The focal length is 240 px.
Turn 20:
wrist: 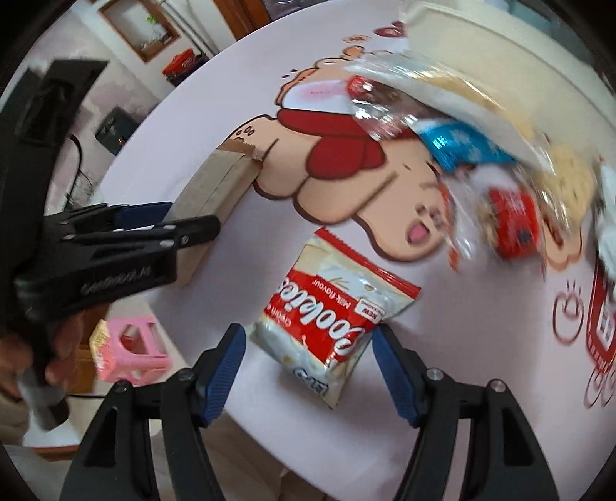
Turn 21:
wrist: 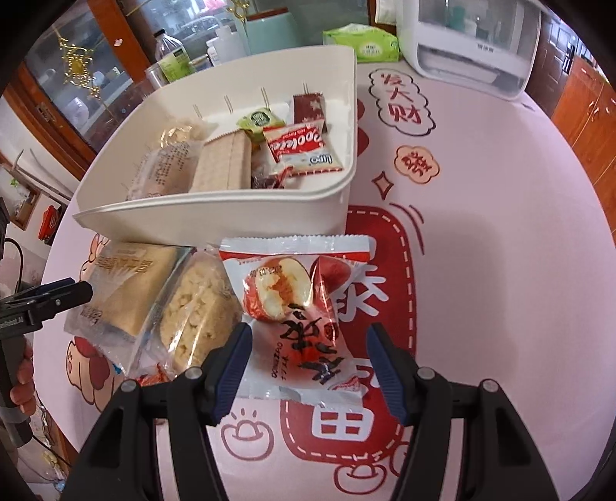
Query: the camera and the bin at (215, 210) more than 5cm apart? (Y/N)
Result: Y
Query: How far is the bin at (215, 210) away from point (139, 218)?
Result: 8.3cm
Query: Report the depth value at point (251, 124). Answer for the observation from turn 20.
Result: 19.2cm
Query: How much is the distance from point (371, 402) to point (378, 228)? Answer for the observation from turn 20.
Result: 10.3cm
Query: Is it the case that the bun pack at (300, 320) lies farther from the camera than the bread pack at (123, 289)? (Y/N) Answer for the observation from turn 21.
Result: N
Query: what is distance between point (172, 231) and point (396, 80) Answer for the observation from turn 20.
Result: 15.8cm
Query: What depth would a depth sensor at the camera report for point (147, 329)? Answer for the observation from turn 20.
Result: 101.1cm
